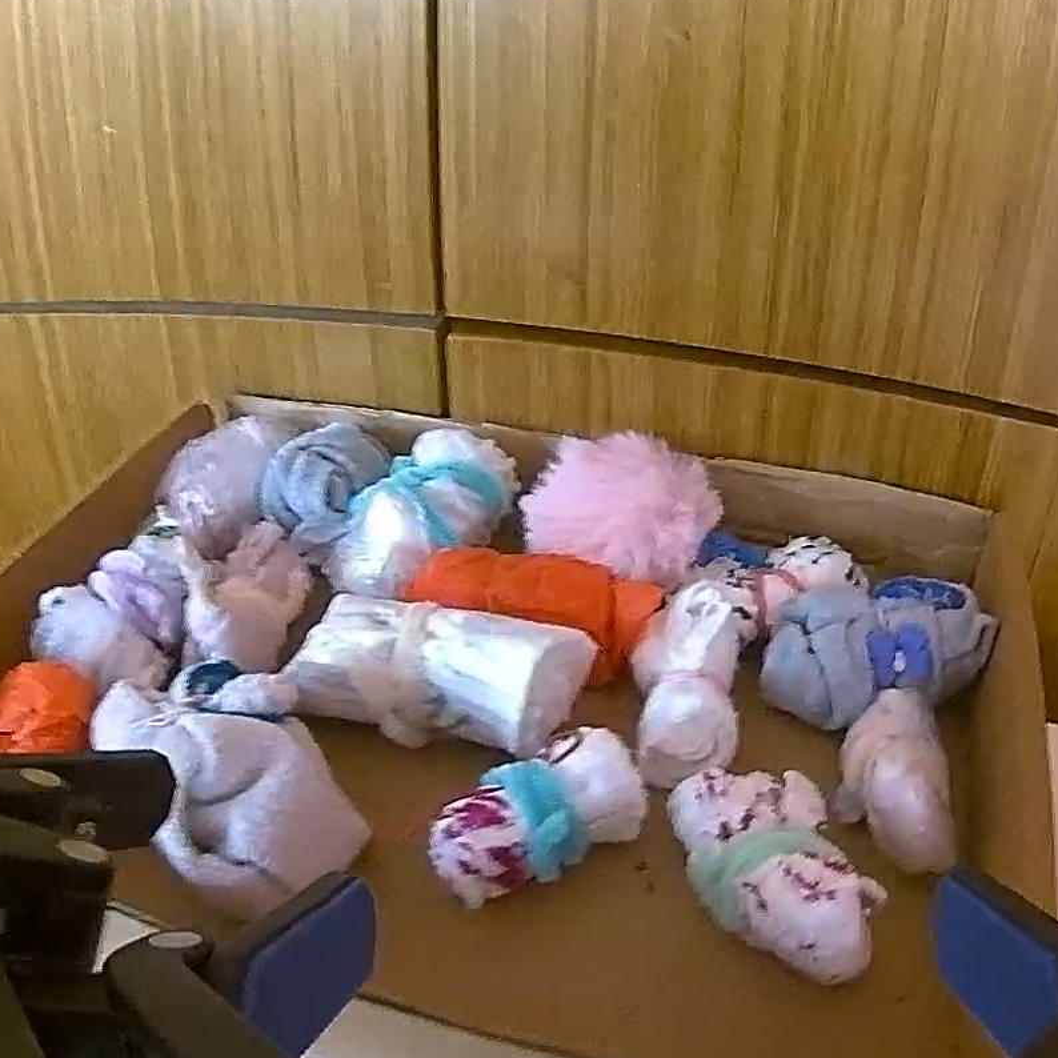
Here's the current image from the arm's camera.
- How much distance lies between the pink fluffy ball at [620, 501] and the cardboard box at [605, 965], point to point?
- 12.8 cm
- Is the orange roll at [524, 585] nearer to the camera than the cardboard box at [605, 965], or the other way round?
- The cardboard box
- From this photo, how wide is the pink fluffy ball at [620, 501]?
- 5.1 cm
- What's the distance to the pink fluffy ball at [620, 501] from the camera position?
- 27.6 cm
